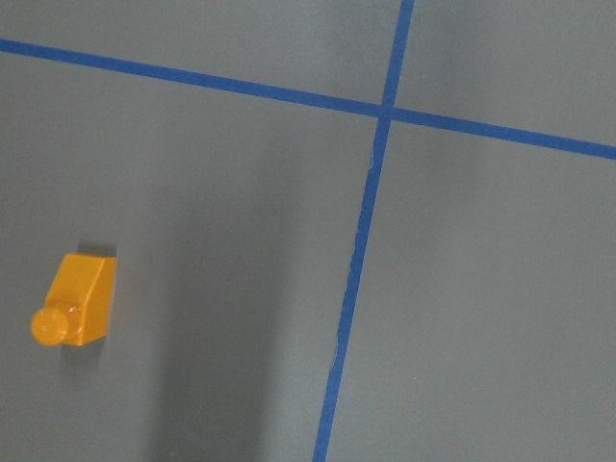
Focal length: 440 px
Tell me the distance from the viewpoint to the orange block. Somewhere near 31.6 cm.
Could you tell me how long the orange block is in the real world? Around 6.7 cm, longest side.
